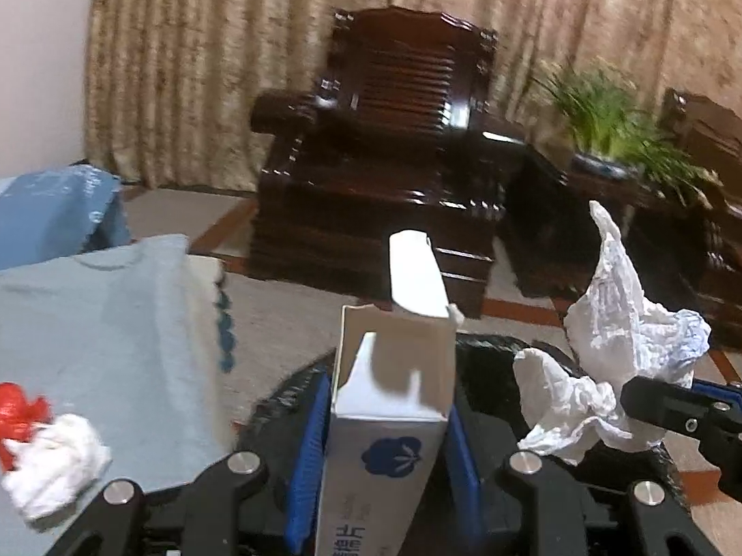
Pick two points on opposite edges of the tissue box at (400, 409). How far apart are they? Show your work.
Real span ≈ 2.8 cm
Edge pixels: (332, 401), (448, 415)
Span in the image = √((448 − 332)² + (415 − 401)²) = 117 px
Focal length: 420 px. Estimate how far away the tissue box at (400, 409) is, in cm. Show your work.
Depth = focal length × real span / span in the image = 420 × 2.8 / 117 = 10.1 cm
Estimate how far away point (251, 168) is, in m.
2.101
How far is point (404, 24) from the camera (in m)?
1.554
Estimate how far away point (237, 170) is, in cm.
210.3
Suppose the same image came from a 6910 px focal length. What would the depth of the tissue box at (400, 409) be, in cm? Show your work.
Depth = focal length × real span / span in the image = 6910 × 2.8 / 117 = 165.4 cm
